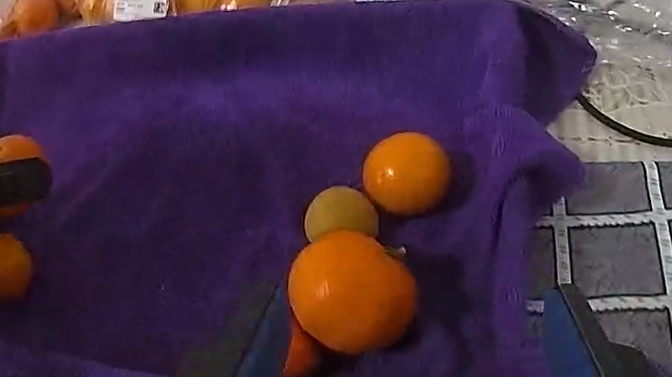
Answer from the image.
What's the minimum gripper opening that fits around the tangerine near (352, 295)?
4.2 centimetres.

Can you measure the purple cloth near (190, 139) to the tangerine near (352, 295)?
14.6 centimetres.

I'd like the distance from the camera to the purple cloth.
26.5 centimetres.

